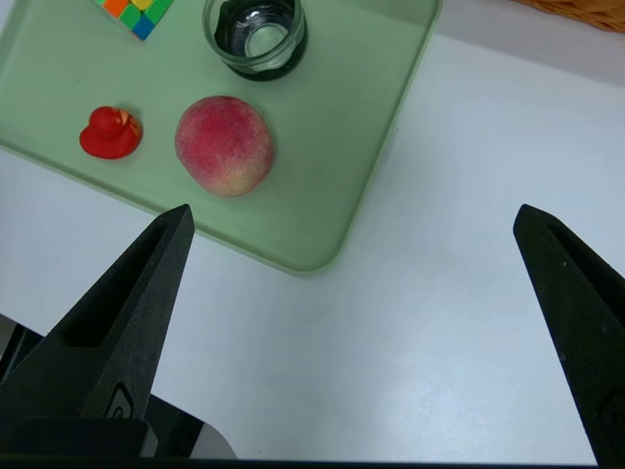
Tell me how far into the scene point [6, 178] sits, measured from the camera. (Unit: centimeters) About 40.1 cm from the camera.
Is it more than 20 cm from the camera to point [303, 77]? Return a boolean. True
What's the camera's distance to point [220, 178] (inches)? Close to 12.0 in.
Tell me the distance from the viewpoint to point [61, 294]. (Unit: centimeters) 37.9 cm.
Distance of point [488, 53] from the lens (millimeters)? 337 mm, roughly.
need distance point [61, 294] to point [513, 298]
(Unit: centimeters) Around 38.3 cm.
